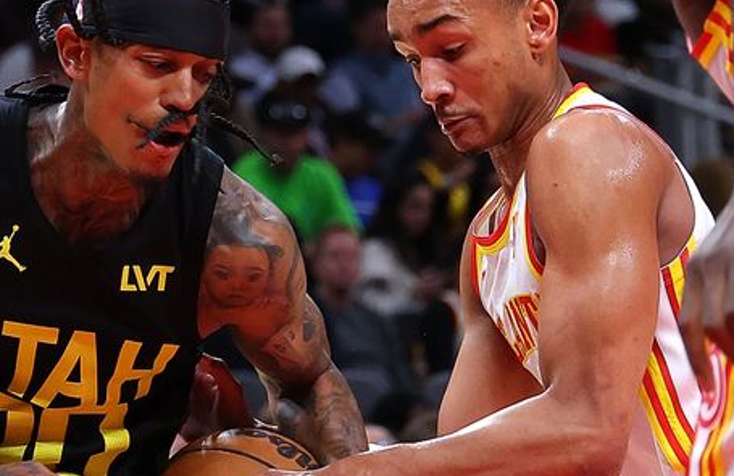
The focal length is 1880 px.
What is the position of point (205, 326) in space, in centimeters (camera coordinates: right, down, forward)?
(-34, 19, 399)

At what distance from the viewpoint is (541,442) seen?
125 inches

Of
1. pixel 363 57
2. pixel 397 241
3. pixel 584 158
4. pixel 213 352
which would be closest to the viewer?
pixel 584 158

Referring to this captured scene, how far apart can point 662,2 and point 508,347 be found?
1060 centimetres

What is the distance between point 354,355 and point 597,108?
6.74 metres

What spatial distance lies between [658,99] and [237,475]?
29.7 ft

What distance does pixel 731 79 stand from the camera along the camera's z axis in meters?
2.39

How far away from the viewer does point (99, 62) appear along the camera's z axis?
3.71 meters

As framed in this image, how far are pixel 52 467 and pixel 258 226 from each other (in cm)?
66

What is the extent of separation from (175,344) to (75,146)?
1.53 feet

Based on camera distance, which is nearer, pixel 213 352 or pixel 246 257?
pixel 246 257

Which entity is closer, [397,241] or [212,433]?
[212,433]

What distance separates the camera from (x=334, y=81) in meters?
12.9

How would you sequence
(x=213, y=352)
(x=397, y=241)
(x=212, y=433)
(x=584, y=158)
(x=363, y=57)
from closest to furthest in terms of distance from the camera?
(x=584, y=158) → (x=212, y=433) → (x=213, y=352) → (x=397, y=241) → (x=363, y=57)

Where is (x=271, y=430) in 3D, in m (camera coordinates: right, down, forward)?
(-0.20, 0.40, 3.91)

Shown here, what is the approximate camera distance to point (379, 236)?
436 inches

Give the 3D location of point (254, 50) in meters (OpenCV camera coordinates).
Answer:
(-0.77, -1.27, 12.74)

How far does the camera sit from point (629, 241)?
128 inches

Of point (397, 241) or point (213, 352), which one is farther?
point (397, 241)

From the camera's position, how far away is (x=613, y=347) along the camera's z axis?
317cm

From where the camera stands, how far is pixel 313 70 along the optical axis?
12.2 meters

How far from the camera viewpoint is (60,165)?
377 cm

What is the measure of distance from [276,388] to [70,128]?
79cm
